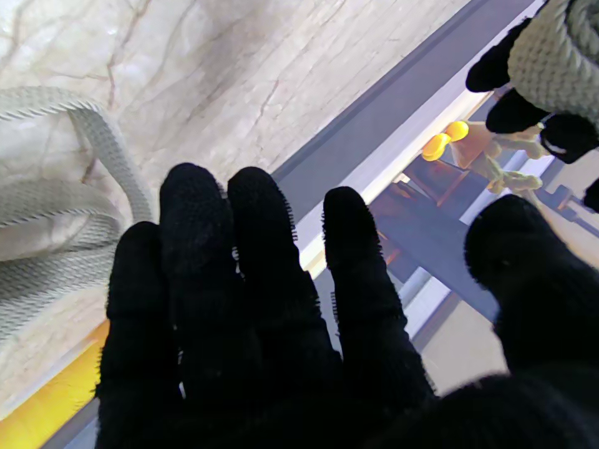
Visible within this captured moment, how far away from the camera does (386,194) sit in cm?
47.2

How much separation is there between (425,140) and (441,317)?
10.25 inches

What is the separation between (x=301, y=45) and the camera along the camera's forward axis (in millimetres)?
327

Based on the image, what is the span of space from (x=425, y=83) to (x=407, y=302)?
14.42 inches

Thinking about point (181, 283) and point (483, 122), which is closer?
point (181, 283)

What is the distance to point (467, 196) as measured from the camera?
46.3 centimetres

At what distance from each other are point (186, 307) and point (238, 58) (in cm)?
24.6

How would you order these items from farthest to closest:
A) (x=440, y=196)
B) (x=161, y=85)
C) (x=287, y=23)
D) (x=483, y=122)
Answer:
(x=483, y=122), (x=440, y=196), (x=287, y=23), (x=161, y=85)

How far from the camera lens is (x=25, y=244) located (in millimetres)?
239

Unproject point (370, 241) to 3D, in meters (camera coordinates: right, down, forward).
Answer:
(0.024, 0.006, 0.115)

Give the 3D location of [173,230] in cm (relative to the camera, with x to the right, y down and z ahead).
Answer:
(-3.2, 0.1, 8.6)

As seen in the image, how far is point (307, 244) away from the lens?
448 mm

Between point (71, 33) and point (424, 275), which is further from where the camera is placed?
point (424, 275)

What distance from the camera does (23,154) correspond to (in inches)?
7.64

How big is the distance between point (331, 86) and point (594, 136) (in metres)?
0.343

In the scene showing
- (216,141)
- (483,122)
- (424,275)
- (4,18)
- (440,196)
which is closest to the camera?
(4,18)

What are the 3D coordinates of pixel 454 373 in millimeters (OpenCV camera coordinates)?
(172, 165, 375)

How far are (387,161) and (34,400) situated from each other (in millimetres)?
528

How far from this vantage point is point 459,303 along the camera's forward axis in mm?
405

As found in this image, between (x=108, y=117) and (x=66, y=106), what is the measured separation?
21mm

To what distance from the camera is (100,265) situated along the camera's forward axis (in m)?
0.241

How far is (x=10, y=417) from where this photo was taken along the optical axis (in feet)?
1.225
